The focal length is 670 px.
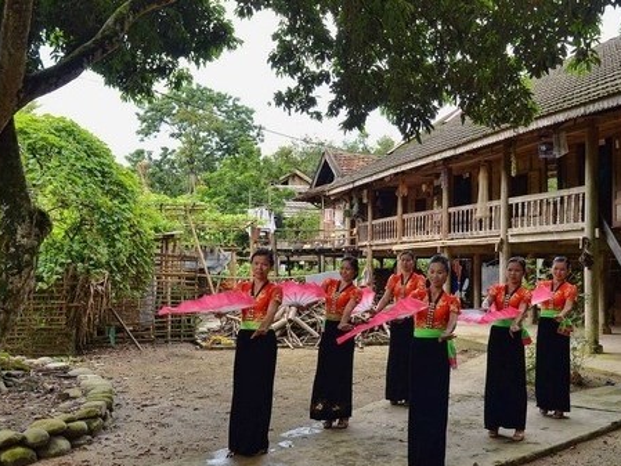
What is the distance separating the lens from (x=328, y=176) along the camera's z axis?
2951 cm

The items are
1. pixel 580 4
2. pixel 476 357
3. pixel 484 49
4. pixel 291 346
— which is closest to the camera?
pixel 580 4

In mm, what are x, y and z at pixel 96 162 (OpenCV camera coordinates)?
(-4630, -1524, 14459)

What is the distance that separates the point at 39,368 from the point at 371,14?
670 cm

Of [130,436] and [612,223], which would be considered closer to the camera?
[130,436]

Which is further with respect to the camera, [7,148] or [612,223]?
[612,223]

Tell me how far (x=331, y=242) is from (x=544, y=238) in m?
14.0

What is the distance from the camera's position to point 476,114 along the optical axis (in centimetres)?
848

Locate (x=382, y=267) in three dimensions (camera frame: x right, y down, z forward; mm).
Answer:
(2763, 1328, 25502)

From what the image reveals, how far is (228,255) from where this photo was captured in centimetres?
2283

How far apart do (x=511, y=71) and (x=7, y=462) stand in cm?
664

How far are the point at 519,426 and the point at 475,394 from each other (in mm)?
2379

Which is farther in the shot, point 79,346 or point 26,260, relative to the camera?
point 79,346

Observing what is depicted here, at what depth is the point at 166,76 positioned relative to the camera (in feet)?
34.7

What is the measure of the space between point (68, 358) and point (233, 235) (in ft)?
51.0

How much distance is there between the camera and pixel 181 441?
6508mm

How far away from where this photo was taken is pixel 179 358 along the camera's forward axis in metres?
13.2

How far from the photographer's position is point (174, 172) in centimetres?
4517

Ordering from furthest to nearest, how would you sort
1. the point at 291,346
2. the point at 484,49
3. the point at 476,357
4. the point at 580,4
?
the point at 291,346, the point at 476,357, the point at 484,49, the point at 580,4

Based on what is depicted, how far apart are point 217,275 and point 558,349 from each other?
12.0 meters

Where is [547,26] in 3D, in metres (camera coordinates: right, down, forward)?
(2.49, -2.17, 6.95)

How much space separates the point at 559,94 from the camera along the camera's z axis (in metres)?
12.5

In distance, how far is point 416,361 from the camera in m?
4.89
